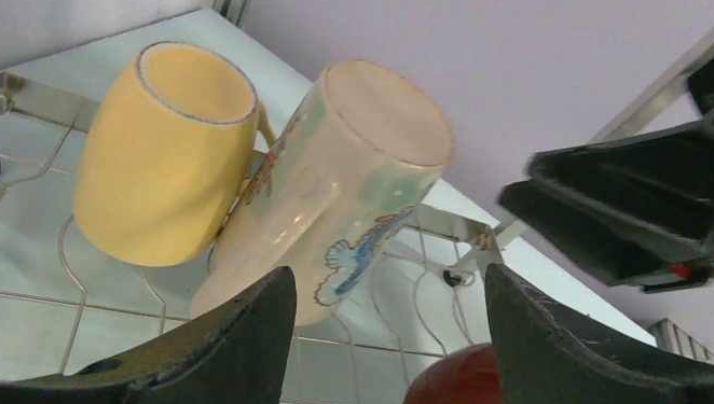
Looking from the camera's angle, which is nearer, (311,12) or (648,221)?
(648,221)

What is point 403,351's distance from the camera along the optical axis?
36.7cm

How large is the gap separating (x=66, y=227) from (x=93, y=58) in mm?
184

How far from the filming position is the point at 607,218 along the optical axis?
0.193m

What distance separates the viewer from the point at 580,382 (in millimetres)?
69

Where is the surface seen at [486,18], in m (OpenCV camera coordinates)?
(0.146, -0.205, 0.513)

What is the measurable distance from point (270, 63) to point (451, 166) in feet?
0.861

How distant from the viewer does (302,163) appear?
0.211 m

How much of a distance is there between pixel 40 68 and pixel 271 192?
278 millimetres

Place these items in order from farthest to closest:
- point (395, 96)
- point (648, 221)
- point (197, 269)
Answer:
point (197, 269) > point (395, 96) > point (648, 221)

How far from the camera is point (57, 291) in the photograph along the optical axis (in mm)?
281

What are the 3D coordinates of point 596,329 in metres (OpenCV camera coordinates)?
(0.047, 0.025, 0.087)

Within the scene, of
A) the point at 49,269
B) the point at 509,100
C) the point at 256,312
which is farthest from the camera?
the point at 509,100

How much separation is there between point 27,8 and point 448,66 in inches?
15.79

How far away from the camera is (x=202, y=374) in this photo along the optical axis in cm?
7.9

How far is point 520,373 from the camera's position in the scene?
102mm

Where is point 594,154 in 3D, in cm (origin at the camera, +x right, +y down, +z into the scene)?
(10.7, -2.1, 20.1)

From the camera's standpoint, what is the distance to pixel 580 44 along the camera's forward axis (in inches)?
19.34

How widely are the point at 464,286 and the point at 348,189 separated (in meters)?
0.287

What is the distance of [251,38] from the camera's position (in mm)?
567

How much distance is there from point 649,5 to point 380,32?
0.954ft

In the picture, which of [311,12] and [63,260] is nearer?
[63,260]
